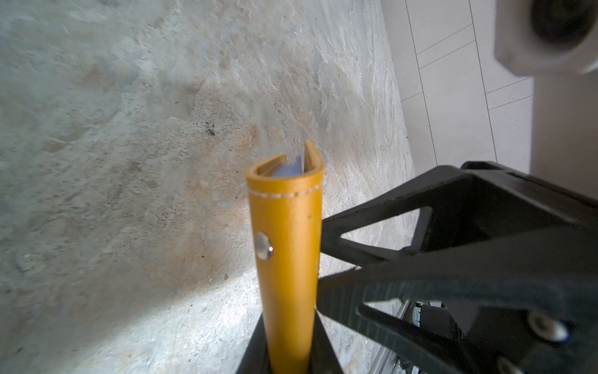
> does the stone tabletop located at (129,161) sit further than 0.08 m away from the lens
yep
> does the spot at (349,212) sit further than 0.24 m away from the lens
nope
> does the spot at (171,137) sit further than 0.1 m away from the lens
yep
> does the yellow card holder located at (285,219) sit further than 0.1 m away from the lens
nope
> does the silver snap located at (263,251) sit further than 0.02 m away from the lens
yep
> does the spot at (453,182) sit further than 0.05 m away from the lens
yep
